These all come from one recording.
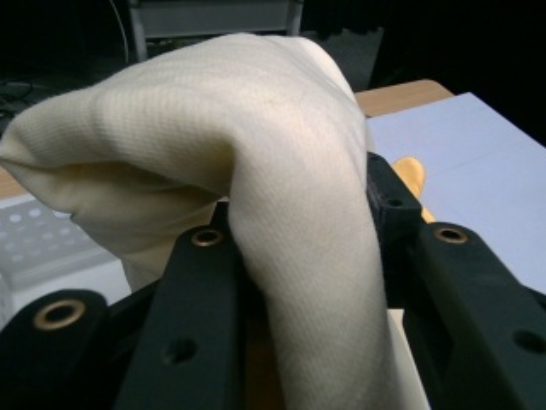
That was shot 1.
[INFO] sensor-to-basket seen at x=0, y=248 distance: 335 mm
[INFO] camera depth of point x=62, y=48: 1411 mm
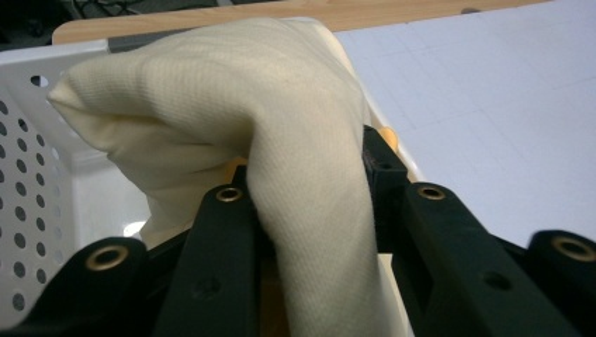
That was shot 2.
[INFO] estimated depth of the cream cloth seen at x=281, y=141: 74 mm
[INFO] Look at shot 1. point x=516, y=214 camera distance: 502 mm
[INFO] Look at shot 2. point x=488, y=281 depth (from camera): 54 mm
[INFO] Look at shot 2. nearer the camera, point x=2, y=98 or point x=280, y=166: Point x=280, y=166
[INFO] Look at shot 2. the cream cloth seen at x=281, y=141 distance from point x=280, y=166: 6 mm
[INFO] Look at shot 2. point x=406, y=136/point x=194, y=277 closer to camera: Point x=194, y=277
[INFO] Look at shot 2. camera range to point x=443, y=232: 65 mm
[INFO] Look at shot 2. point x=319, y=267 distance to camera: 71 mm
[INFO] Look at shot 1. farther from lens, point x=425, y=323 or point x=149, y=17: Point x=149, y=17
